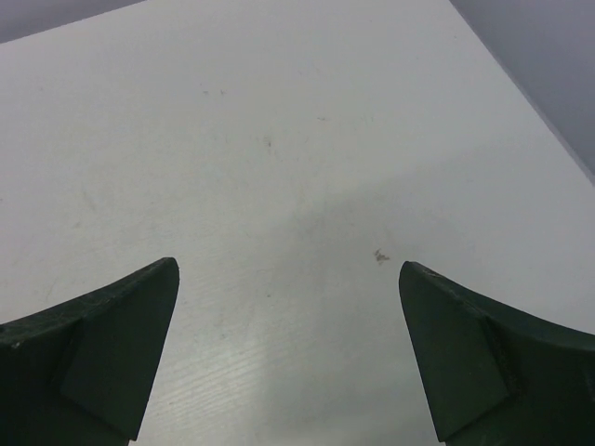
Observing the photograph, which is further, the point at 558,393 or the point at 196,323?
the point at 196,323

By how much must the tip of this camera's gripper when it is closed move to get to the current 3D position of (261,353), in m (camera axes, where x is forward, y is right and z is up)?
(0.110, -0.021, -0.075)

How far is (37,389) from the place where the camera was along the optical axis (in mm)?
67

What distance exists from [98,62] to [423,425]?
17.73 inches

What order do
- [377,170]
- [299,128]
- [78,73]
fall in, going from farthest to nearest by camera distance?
[78,73]
[299,128]
[377,170]

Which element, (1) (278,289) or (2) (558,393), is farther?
(1) (278,289)

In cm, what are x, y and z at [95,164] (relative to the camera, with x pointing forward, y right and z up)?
(33.6, -18.5, 5.3)

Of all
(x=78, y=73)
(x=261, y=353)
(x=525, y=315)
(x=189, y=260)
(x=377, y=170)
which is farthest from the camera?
(x=78, y=73)

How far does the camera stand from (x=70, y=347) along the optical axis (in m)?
0.077

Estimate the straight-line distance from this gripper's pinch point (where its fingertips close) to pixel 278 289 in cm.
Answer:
13.2

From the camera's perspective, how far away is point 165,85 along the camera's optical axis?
36.9 cm

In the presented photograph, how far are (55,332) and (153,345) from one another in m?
0.053

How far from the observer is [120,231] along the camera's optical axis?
306 mm

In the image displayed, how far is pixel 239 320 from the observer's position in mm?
270

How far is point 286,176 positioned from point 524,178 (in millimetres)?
197

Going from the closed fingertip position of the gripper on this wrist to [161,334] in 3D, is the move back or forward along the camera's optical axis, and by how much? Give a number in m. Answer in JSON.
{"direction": "back", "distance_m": 0.019}

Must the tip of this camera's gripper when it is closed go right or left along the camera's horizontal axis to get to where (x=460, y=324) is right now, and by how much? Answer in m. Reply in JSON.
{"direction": "right", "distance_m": 0.047}

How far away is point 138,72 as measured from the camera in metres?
0.379

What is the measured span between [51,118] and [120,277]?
0.641 feet

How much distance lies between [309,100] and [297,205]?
11.2cm

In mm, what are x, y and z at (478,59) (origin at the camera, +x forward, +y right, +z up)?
(354, 179, 159)

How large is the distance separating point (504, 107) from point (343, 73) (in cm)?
15.1

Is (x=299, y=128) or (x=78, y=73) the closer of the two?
(x=299, y=128)

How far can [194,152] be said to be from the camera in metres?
0.333

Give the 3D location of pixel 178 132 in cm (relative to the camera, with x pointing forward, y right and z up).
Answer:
(34.3, -11.0, 8.4)

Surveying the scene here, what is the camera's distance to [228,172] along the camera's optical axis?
322 millimetres

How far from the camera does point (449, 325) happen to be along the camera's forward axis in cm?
10.2
